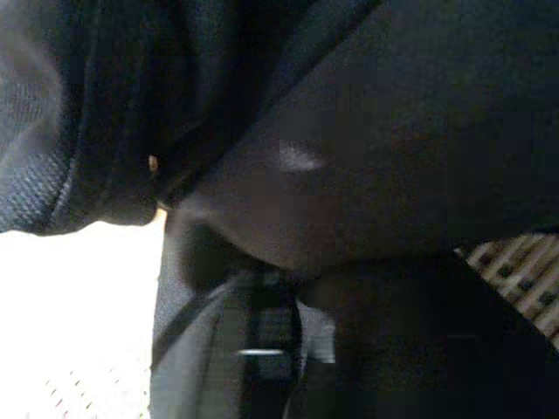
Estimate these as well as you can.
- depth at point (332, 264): 9 centimeters
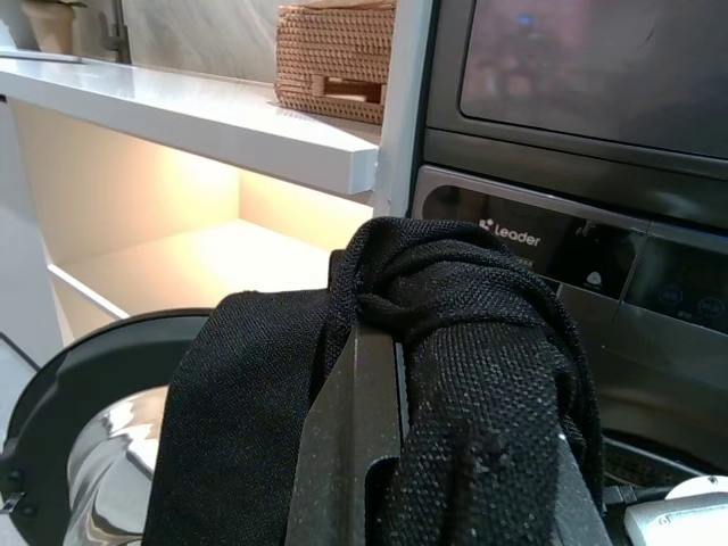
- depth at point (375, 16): 49 centimeters
